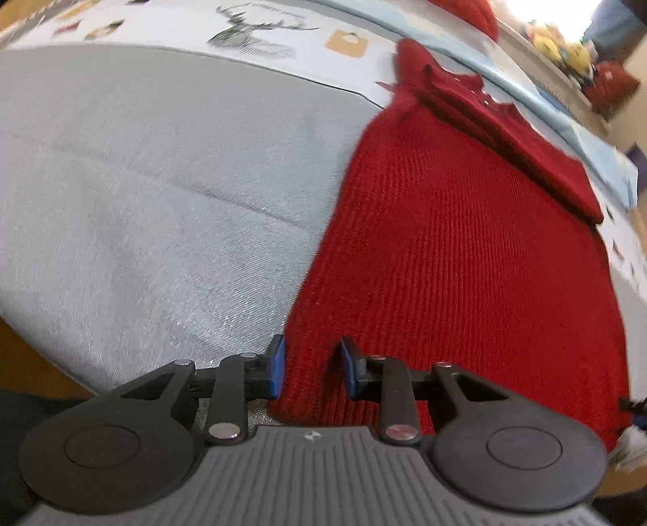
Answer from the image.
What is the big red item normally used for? Wearing as clothing
What's the difference between how far the spot at pixel column 519, row 286 is and how far the spot at pixel column 80, row 273 is from the camera? about 8.1 centimeters
What's the as-the-crow-flies distance from the grey mat at column 141, row 182 to the red knitted sweater at column 464, row 251? about 25.8 centimeters
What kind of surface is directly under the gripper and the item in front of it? A silvery-grey fabric cover
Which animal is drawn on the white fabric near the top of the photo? A deer with antlers
how far is the spot at pixel column 138, row 335 from the spot at pixel column 519, row 286 in real life about 30.0 centimeters
Given the grey mat at column 141, row 182 and the red knitted sweater at column 464, row 251, return the one closer to the camera. the grey mat
